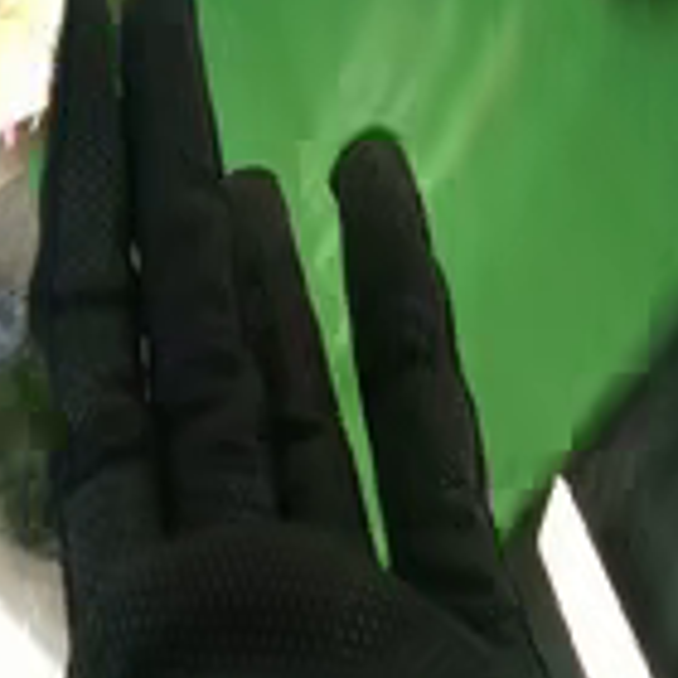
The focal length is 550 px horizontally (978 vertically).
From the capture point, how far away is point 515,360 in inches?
52.24

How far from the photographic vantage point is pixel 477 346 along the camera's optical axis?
1326 millimetres

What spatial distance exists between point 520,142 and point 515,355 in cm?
28.0

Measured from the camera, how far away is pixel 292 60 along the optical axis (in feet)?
3.939

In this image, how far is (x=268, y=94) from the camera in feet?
4.023

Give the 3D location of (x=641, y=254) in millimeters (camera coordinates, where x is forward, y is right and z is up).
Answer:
(1240, 628, 99)

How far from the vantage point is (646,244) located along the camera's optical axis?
1.234 m

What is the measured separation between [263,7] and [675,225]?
0.887 meters

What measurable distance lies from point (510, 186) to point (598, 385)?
0.335m

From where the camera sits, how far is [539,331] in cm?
131.0

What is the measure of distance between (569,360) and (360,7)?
650 mm

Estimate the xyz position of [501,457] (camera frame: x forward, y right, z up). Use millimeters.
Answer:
(1369, 383, -161)

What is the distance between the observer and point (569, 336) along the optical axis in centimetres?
130.6

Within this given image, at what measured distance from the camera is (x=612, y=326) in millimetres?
1287

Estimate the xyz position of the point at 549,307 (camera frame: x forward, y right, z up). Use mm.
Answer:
(1297, 465, 38)

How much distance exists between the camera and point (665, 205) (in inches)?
47.50
